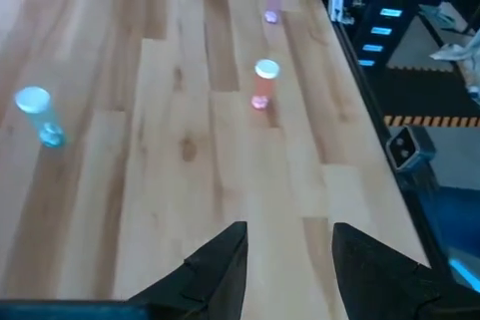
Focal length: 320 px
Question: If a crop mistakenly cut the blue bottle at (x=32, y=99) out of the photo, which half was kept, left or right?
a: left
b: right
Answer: b: right

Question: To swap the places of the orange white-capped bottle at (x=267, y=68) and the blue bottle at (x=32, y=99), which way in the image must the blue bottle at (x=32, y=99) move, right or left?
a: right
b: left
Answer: a: right

